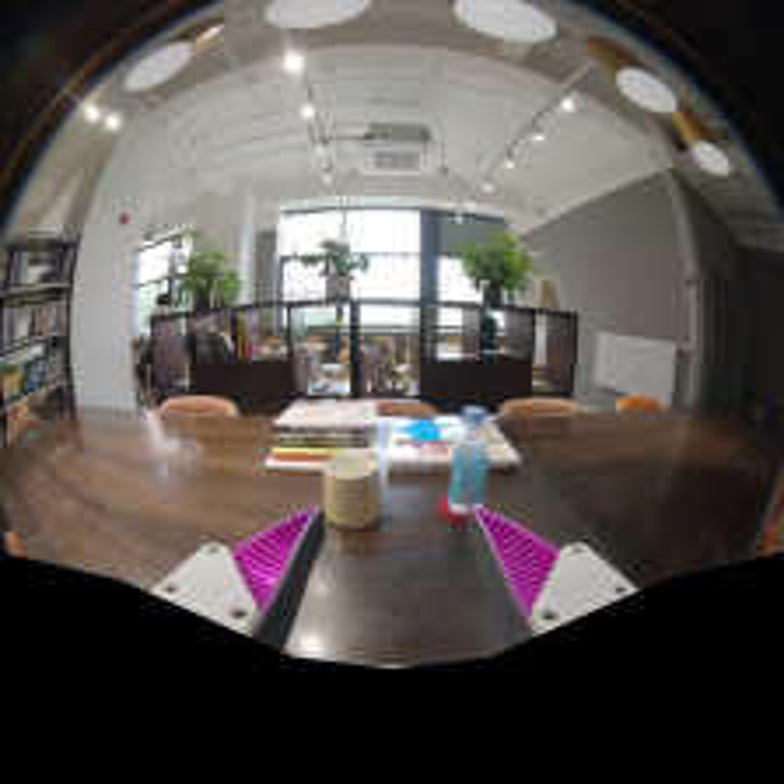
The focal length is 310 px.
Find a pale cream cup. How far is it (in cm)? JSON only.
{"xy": [351, 495], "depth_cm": 41.6}
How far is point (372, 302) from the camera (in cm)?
169.5
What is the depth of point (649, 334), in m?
2.513
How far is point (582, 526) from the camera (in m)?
0.386
